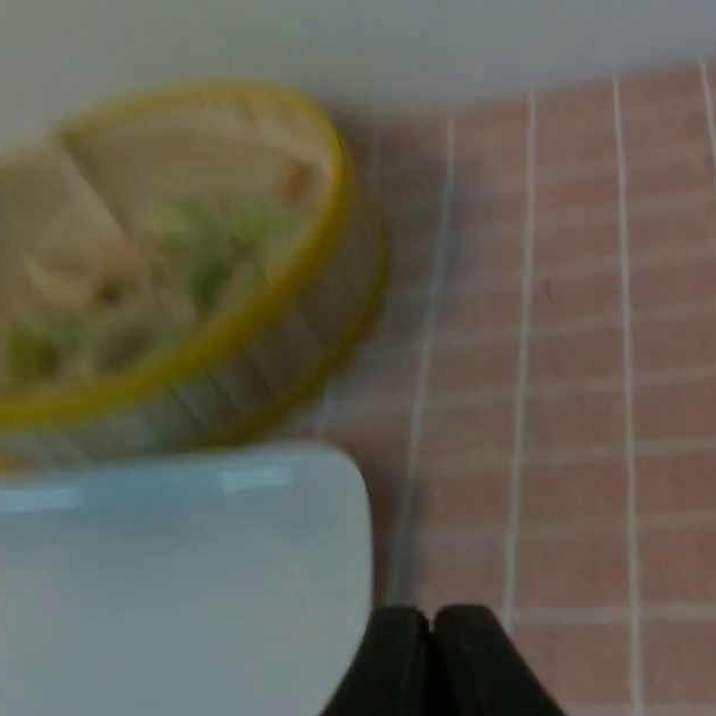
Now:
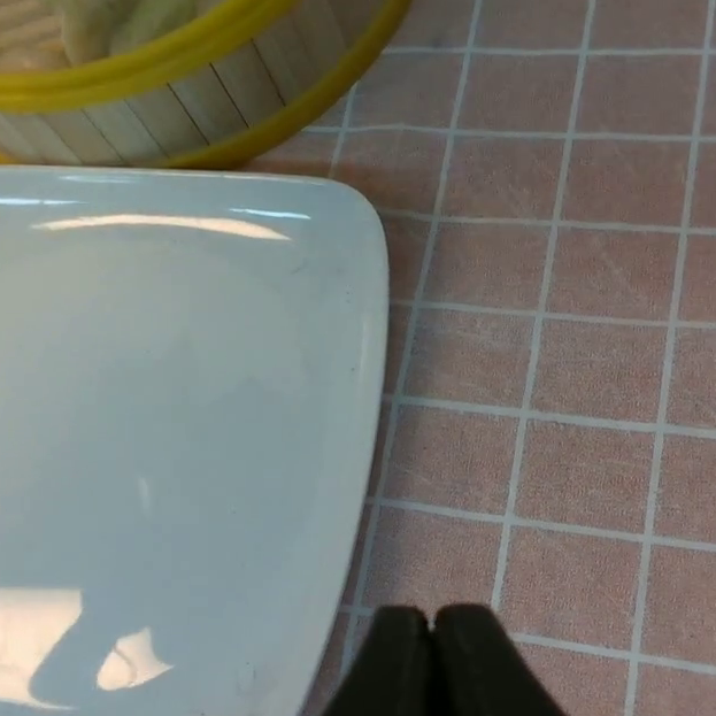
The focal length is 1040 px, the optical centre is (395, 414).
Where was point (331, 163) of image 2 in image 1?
[317, 434]
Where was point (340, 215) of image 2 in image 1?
[328, 472]
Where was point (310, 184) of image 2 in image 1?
[298, 445]
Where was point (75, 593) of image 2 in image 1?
out of view
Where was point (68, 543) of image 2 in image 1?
out of view
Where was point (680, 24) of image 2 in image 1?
[602, 304]
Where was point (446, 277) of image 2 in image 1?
[425, 513]
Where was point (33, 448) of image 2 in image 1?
[43, 712]
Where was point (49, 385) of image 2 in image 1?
[61, 652]
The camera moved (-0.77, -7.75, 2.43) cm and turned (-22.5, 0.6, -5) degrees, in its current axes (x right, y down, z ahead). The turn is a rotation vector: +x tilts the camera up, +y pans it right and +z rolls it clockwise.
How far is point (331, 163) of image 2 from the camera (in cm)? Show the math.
Same point in image 1: (317, 434)
Lens distortion: small
Without the rotation = (317, 434) rotated by (22.5, -0.6, 5) degrees = (317, -1)
Disparity in y = -1 - 163 = -164 px
Pixels from centre = -1 - 414 = -415 px
Depth = (focal length * move down - pixels from centre * move ahead) / disparity = (1040 * (-7.75) - (-415) * 2.43) / (-164) = (-8060 - (-1008.45)) / (-164) = -7051.55 / (-164) = 43.0 cm
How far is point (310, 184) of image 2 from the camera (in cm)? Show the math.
Same point in image 1: (298, 445)
Lens distortion: small
Without the rotation = (298, 445) rotated by (22.5, -0.6, 5) degrees = (296, 9)
Disparity in y = 9 - 184 = -175 px
Pixels from centre = 9 - 414 = -405 px
Depth = (focal length * move down - pixels from centre * move ahead) / disparity = (1040 * (-7.75) - (-405) * 2.43) / (-175) = (-8060 - (-984.15)) / (-175) = -7075.85 / (-175) = 40.4 cm
